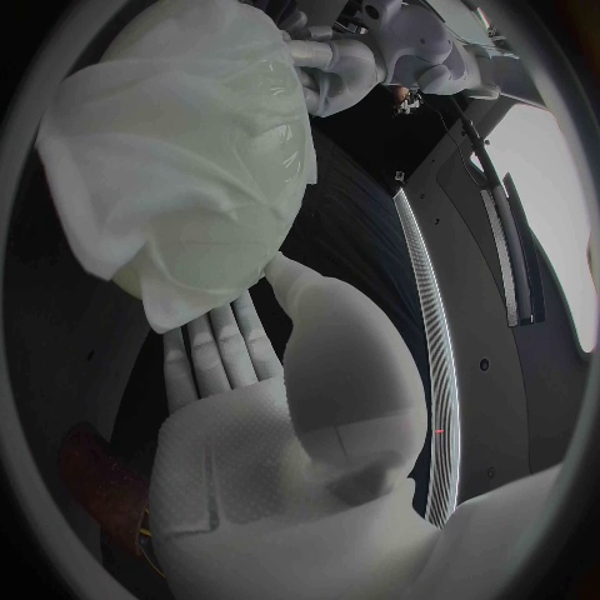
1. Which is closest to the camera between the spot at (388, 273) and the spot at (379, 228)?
spot at (388, 273)
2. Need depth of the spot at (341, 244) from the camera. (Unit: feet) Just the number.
3.7
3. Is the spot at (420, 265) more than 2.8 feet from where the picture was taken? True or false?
True
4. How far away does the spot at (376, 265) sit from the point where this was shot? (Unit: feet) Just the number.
4.1
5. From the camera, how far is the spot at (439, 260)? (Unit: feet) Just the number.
4.4
